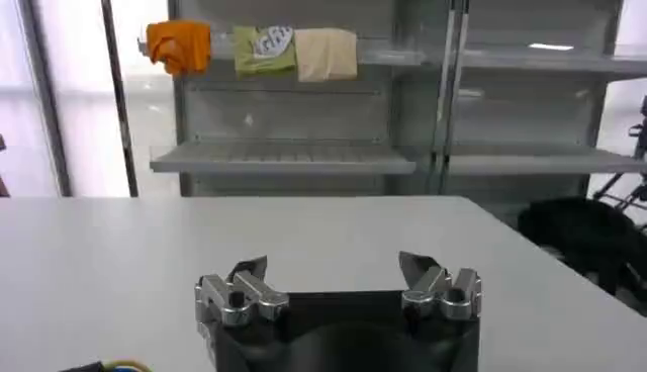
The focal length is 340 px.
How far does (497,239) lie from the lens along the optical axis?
1.534 feet

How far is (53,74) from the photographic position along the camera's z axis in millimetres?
1569

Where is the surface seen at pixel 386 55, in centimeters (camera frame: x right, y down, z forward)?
(19.2, -44.6, 108.4)

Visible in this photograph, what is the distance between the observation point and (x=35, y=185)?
68.12 inches

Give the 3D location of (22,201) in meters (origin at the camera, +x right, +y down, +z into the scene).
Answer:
(-0.510, 0.015, 0.554)

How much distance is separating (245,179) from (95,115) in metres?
0.848

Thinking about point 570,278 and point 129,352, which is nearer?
point 129,352

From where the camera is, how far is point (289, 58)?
3.391 ft

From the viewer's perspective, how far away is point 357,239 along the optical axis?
1.496 feet

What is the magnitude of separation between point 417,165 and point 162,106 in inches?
43.87

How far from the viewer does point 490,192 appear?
1588 millimetres

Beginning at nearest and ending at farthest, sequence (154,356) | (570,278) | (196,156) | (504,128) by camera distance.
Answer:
(154,356) → (570,278) → (196,156) → (504,128)

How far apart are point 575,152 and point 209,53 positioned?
1.543m

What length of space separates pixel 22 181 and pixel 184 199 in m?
1.754

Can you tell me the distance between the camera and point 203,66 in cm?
101.9

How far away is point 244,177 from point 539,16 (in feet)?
4.801

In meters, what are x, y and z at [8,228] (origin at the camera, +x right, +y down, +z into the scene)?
(-0.435, 0.050, 0.453)

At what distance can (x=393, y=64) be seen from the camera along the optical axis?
1.099 meters

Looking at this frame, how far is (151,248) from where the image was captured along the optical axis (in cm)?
41.4

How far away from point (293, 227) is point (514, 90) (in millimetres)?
1444

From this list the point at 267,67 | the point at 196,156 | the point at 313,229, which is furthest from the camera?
the point at 196,156

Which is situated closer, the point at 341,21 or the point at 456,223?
the point at 456,223

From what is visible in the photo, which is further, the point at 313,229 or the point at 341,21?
the point at 341,21
